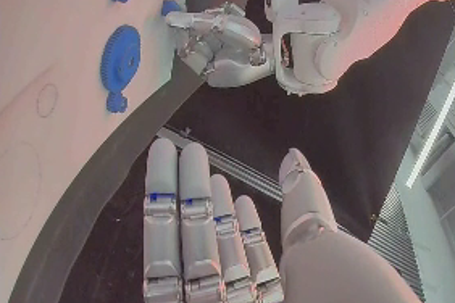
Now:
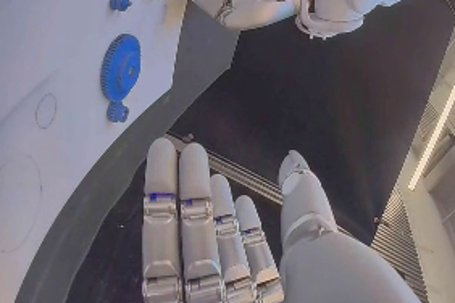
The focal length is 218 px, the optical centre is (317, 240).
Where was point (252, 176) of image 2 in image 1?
[250, 171]
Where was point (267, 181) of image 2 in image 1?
[265, 177]
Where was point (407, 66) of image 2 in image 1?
[407, 64]
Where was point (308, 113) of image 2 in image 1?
[307, 109]
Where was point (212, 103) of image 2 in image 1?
[210, 97]
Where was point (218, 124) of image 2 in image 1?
[216, 118]
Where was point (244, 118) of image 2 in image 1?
[242, 112]
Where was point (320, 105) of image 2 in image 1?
[319, 101]
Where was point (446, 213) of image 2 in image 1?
[443, 211]
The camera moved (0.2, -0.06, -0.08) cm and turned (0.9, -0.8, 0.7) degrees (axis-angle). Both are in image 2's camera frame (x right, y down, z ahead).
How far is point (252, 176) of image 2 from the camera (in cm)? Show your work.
Same point in image 1: (250, 171)
Lens distortion: too large to triangulate
Depth ~ 108.1 cm
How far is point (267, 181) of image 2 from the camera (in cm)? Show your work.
Same point in image 1: (265, 177)
Lens distortion: too large to triangulate
Depth ~ 115.4 cm
